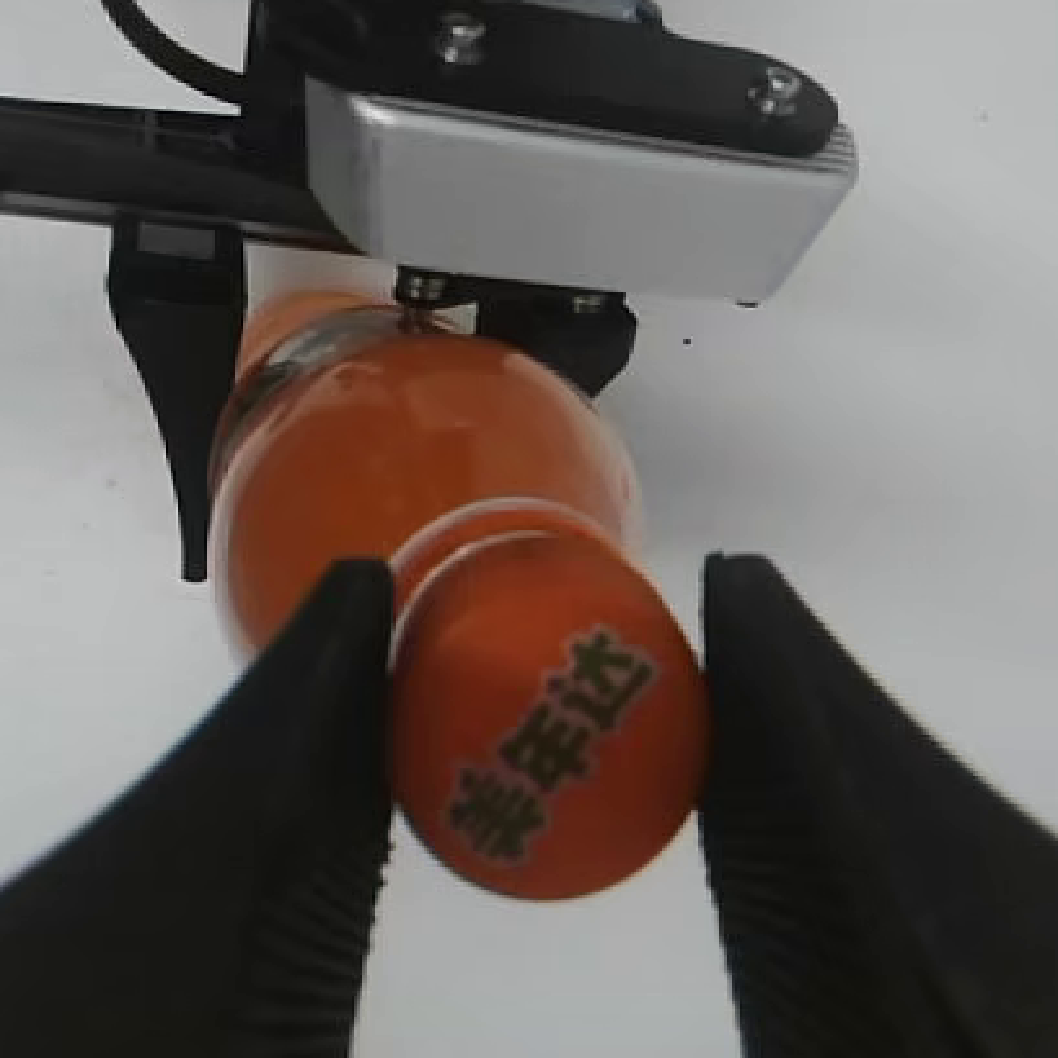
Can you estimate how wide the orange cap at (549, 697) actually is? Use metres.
0.03 m
